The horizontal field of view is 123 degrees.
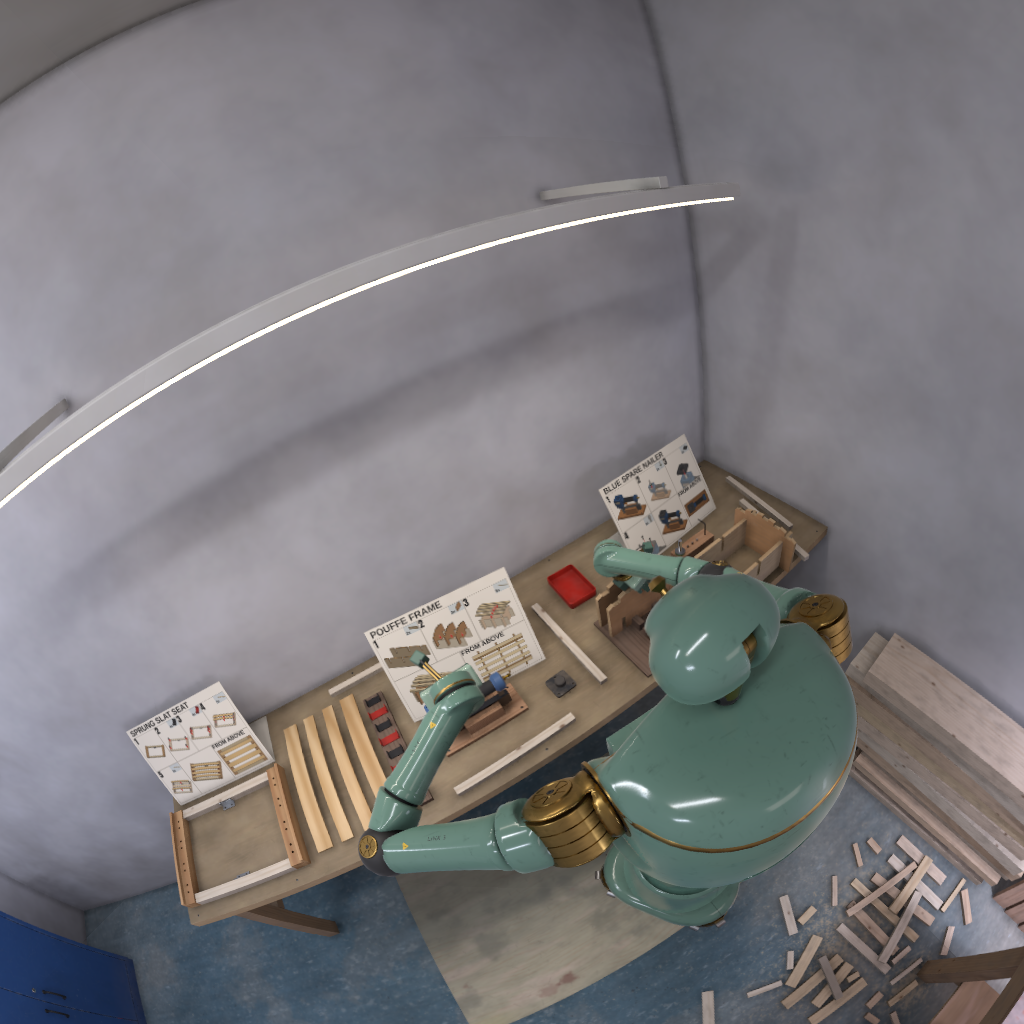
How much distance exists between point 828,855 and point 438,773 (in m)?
1.51

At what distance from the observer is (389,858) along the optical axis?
563mm

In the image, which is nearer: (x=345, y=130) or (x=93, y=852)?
(x=345, y=130)

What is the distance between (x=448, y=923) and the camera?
4.411 feet

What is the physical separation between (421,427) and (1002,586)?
173.0cm

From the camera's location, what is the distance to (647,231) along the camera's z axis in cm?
125.9

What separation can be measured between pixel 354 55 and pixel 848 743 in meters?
1.51

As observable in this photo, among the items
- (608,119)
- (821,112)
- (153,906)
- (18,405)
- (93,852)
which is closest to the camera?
(18,405)

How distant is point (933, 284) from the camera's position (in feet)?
2.41

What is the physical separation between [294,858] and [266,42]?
1935 millimetres

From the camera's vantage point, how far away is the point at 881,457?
1119 mm

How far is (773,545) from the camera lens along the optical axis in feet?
4.43

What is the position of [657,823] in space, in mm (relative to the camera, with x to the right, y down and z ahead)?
(163, 350, 441)

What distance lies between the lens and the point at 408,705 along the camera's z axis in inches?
48.85

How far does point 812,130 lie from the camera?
0.77m

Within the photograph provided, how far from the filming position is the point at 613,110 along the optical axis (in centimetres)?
100.8

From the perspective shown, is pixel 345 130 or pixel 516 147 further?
pixel 516 147

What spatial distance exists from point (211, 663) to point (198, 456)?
0.65m

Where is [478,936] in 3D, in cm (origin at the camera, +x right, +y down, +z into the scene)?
(-12.5, 158.7, 128.8)

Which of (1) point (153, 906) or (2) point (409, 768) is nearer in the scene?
(2) point (409, 768)

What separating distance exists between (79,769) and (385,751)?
1.24 m

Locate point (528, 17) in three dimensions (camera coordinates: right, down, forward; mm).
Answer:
(43, -1286, 765)

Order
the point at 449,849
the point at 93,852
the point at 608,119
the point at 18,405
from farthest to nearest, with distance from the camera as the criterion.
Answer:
the point at 93,852
the point at 608,119
the point at 18,405
the point at 449,849
